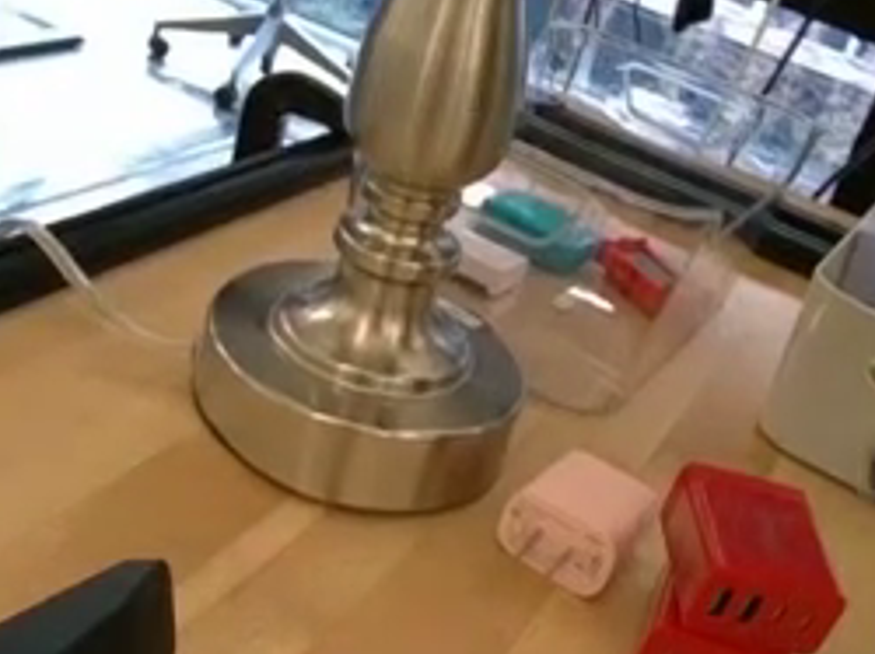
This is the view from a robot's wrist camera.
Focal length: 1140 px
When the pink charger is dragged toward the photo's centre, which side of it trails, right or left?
right
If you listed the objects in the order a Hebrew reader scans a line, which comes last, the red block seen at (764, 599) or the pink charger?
the pink charger
